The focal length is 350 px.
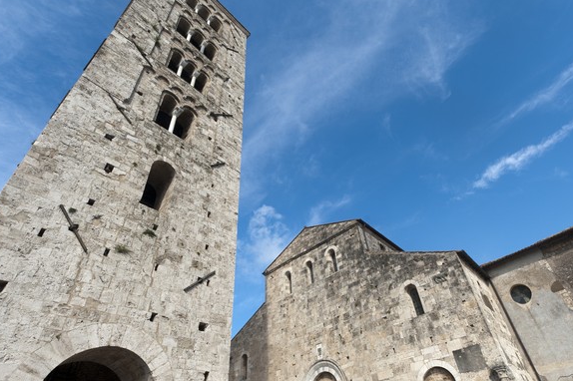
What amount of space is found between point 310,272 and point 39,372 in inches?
482

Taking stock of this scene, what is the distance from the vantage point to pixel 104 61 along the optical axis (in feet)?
33.8

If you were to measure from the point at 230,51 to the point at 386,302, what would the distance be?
13024 mm

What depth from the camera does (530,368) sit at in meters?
11.3

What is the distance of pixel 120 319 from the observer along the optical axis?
6.83m

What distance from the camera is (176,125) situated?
11.9 metres

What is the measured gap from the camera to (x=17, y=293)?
6082 mm

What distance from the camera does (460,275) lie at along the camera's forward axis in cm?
1129

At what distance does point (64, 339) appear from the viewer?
6.14m

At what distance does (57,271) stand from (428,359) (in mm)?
10620

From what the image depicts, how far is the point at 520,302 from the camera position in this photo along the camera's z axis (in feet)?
41.9

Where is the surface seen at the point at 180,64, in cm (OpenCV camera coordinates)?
(-377, -456, 1320)

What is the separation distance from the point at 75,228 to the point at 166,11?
422 inches

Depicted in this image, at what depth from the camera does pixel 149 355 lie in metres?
6.82

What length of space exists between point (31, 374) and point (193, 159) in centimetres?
636

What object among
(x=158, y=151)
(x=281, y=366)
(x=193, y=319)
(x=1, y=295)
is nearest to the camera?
(x=1, y=295)

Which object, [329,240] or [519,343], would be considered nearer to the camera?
[519,343]

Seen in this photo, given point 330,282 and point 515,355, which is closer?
point 515,355

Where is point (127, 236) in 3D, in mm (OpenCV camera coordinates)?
(-3404, 1021, 7905)

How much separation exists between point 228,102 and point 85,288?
348 inches

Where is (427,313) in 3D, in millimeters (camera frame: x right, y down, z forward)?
(4985, 4337, 11578)

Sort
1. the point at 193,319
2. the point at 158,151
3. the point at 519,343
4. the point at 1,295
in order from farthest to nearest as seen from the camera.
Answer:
1. the point at 519,343
2. the point at 158,151
3. the point at 193,319
4. the point at 1,295
